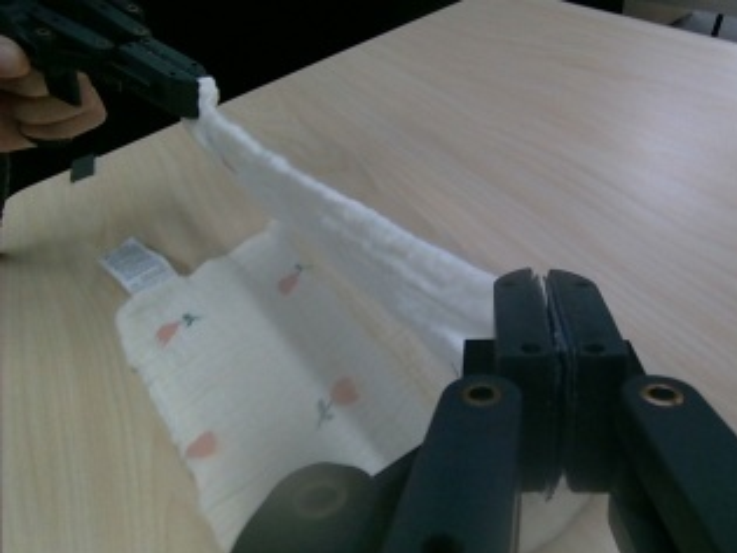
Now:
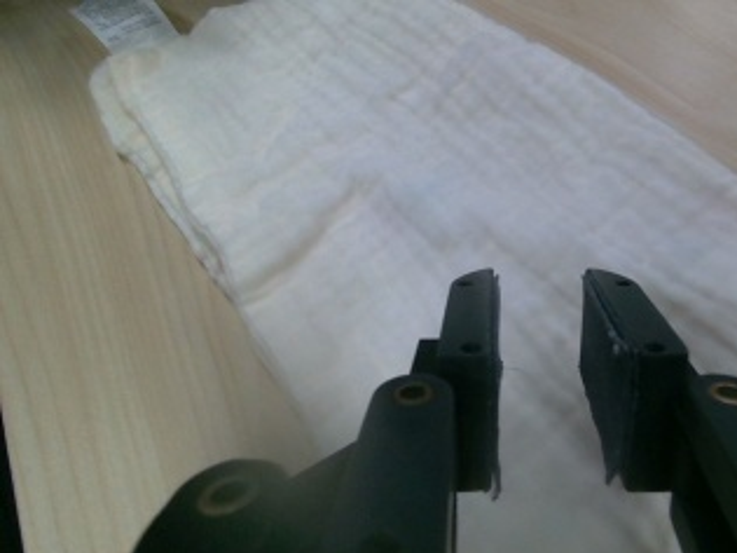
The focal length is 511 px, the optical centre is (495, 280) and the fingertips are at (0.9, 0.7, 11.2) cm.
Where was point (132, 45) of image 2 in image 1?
[147, 288]
